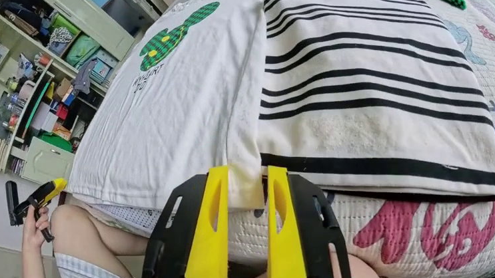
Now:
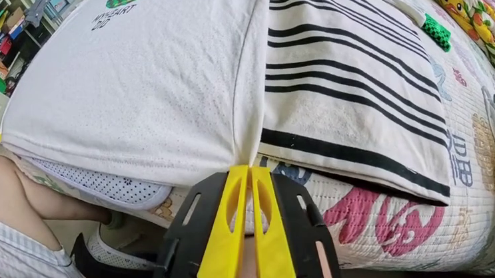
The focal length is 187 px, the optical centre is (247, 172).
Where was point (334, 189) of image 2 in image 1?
[363, 208]
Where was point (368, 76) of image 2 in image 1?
[374, 73]
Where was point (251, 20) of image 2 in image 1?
[250, 53]
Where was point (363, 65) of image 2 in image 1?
[367, 62]
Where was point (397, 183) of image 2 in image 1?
[433, 188]
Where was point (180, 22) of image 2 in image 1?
[197, 75]
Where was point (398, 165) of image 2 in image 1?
[430, 165]
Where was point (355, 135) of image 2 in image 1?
[371, 143]
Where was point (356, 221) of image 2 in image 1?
[396, 239]
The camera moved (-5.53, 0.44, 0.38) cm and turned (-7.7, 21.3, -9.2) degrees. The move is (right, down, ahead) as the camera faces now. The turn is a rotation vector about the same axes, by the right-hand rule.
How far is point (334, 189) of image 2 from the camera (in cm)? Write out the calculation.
Same point in image 1: (363, 208)
Lens distortion: too large to triangulate
Depth by eye ≈ 19.8 cm
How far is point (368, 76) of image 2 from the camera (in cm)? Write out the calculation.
Same point in image 1: (374, 73)
Lens distortion: too large to triangulate
Depth by eye ≈ 18.7 cm
